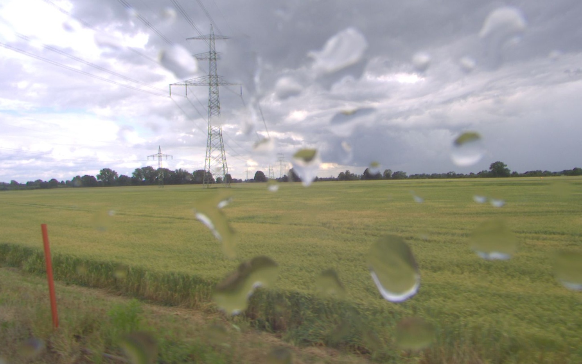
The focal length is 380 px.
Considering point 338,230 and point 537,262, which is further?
point 338,230

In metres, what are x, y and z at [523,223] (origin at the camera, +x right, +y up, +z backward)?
(12.59, -2.15, -20.08)

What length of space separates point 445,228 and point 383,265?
9.27 m

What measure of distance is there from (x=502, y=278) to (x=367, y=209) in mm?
24354

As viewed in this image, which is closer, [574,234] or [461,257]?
[461,257]

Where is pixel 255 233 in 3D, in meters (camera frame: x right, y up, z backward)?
(-1.66, -2.37, -18.17)

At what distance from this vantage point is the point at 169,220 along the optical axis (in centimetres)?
2691

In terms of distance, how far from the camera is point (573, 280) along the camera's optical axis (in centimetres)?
848

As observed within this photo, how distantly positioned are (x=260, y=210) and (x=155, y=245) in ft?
67.5

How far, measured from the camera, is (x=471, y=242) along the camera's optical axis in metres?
14.6

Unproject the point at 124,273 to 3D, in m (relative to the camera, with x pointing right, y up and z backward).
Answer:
(-4.28, -2.28, -10.05)

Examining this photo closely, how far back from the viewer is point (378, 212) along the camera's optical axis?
97.8ft

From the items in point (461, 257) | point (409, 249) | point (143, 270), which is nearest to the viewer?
point (143, 270)

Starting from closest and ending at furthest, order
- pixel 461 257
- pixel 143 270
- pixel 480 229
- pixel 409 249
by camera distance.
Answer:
pixel 143 270 < pixel 461 257 < pixel 409 249 < pixel 480 229

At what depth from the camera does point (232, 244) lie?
48.9 ft

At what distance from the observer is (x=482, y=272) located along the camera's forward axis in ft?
31.1

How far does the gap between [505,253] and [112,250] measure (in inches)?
523

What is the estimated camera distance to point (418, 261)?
10.8 metres

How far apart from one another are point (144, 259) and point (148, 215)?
23203 mm

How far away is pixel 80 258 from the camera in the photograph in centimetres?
1133

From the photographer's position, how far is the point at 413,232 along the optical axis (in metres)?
17.2

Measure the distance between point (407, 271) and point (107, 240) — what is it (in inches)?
500

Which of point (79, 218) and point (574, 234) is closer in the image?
point (574, 234)
